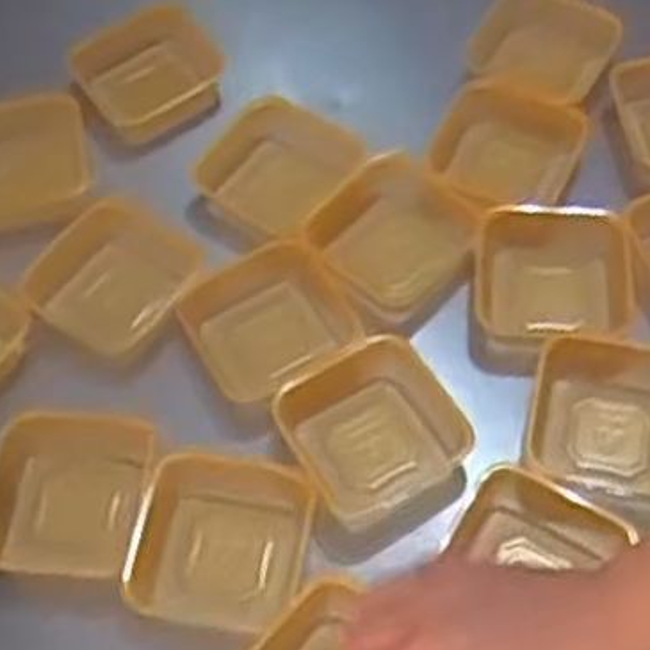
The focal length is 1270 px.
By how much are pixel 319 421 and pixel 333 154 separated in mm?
201

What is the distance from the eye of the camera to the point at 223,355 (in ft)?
2.43

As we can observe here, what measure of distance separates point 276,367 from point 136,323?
87 millimetres

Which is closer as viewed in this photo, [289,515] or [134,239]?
[289,515]

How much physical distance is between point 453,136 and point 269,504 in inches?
10.31

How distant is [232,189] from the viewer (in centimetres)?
80.6

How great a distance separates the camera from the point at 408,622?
55.3 cm

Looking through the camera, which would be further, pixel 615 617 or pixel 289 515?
pixel 289 515

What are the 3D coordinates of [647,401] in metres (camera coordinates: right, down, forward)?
(0.181, 0.042, 0.724)

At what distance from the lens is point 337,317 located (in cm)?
76.7

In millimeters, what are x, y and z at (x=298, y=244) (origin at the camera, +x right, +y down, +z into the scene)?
(-16, -49, 771)

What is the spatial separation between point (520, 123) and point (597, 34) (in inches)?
3.90

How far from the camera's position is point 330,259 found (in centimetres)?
78.3

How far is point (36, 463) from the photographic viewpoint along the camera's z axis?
0.72 metres

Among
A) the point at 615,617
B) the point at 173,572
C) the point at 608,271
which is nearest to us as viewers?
the point at 615,617

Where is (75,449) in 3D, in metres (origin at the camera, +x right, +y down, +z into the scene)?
(-0.139, 0.069, 0.724)

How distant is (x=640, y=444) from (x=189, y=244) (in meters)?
0.29

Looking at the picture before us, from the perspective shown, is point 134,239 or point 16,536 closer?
point 16,536

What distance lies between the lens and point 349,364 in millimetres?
718

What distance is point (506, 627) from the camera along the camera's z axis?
20.77 inches

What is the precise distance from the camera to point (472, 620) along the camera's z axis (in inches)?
20.99

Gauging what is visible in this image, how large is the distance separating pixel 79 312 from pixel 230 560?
7.45 inches

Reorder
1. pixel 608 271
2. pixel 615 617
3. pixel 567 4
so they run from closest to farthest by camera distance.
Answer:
pixel 615 617 < pixel 608 271 < pixel 567 4
